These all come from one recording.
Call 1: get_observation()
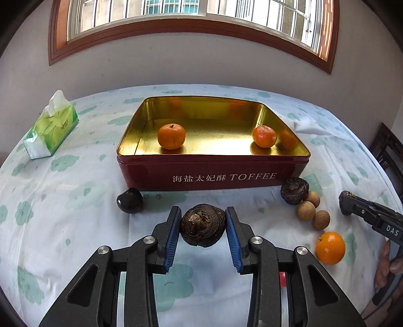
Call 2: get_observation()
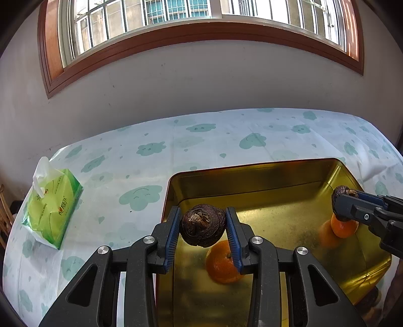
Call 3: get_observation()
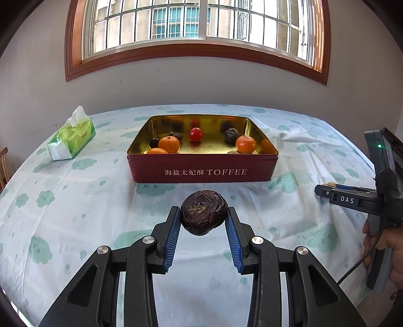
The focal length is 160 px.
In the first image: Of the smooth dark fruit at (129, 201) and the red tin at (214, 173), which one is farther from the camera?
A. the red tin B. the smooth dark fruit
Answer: A
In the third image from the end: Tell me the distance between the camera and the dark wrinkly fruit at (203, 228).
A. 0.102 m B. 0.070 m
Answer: A
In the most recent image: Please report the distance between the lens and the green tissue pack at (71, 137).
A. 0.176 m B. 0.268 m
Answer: B
